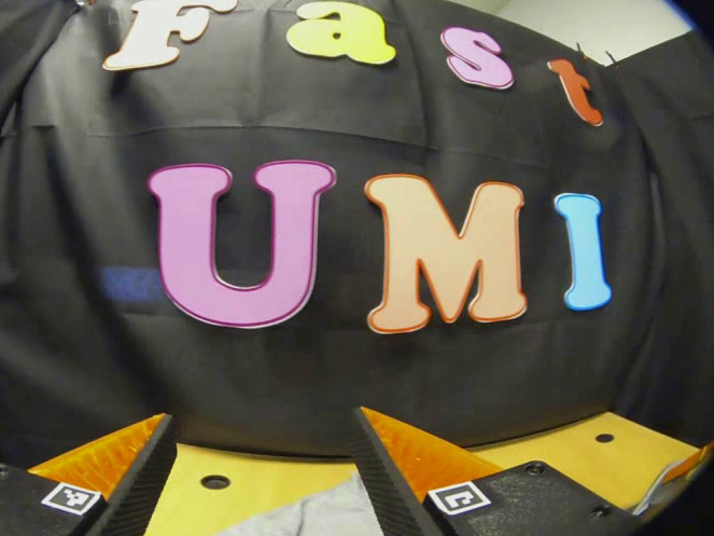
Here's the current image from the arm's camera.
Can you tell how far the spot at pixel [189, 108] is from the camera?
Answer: It's roughly 515 millimetres from the lens.
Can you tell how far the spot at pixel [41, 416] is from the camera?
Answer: It's roughly 380 millimetres from the lens.
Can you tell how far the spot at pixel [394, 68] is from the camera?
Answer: It's roughly 620 millimetres from the lens.
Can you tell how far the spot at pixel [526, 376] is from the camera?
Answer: It's roughly 619 millimetres from the lens.
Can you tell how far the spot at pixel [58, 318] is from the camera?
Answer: It's roughly 424 millimetres from the lens.
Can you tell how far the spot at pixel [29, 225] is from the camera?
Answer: It's roughly 398 millimetres from the lens.
